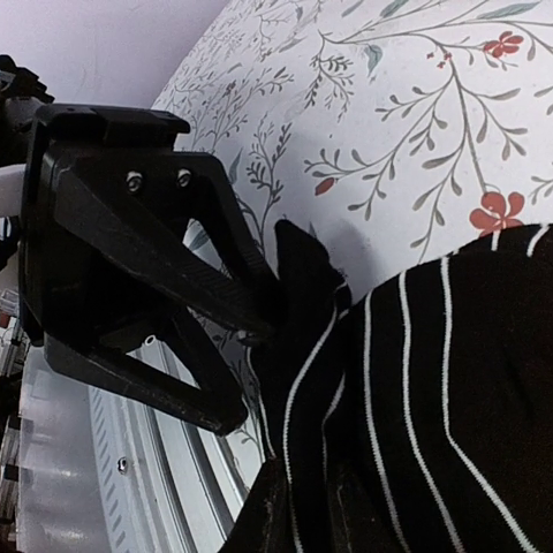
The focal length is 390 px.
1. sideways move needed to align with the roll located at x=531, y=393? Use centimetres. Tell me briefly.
Measured left/right from the fingertips, the roll located at x=531, y=393 sits 4.9 cm to the right.
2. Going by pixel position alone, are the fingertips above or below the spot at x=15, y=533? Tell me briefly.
The fingertips appear above the spot at x=15, y=533 in the image.
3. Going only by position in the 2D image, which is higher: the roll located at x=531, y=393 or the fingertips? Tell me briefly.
The roll located at x=531, y=393 is higher in the 2D image.
